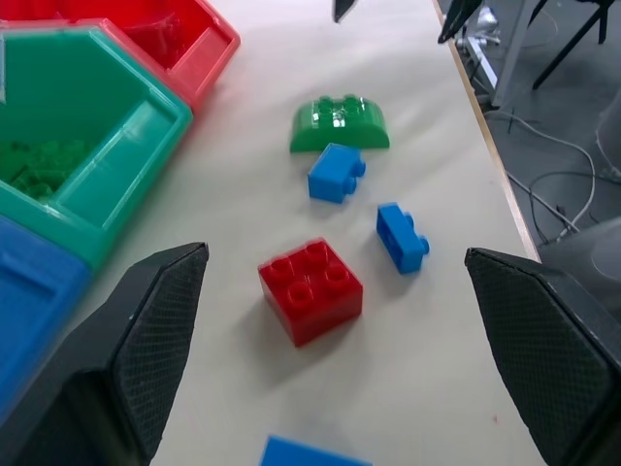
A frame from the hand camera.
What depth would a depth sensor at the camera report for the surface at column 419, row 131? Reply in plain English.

The estimated depth of the surface at column 419, row 131 from the camera is 250 mm.

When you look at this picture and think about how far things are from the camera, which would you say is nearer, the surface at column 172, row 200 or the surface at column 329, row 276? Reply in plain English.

When the surface at column 172, row 200 and the surface at column 329, row 276 are compared by distance to the camera, the closer is the surface at column 329, row 276.

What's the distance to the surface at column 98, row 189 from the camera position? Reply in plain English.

The distance from the camera to the surface at column 98, row 189 is 170 mm.

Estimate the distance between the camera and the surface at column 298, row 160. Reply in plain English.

The surface at column 298, row 160 is at a depth of 241 mm.

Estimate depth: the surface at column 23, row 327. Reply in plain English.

The surface at column 23, row 327 is at a depth of 127 mm.

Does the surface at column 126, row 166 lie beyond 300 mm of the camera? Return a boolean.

False

